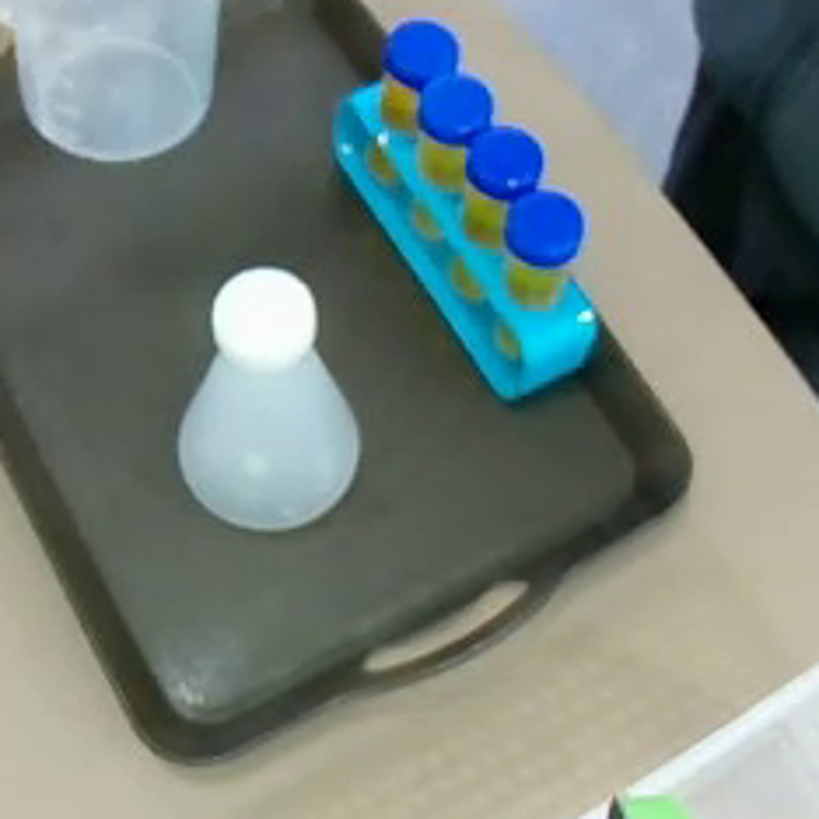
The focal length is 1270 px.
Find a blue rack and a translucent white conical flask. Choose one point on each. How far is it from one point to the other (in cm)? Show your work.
Blue rack: pixel (526, 348), depth: about 56.2 cm
Translucent white conical flask: pixel (267, 435), depth: about 52.8 cm
Offset across the image: about 12.4 cm
Depth offset = 56.2 - 52.8 = 3.4 cm
Distance = sqrt(offset across the image^2 + depth offset^2) = sqrt(12.4^2 + 3.4^2) = 12.9 cm
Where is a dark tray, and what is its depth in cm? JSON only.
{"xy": [68, 274], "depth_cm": 64.5}
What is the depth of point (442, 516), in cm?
59.0
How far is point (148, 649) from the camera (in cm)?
57.0
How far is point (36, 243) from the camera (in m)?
0.65
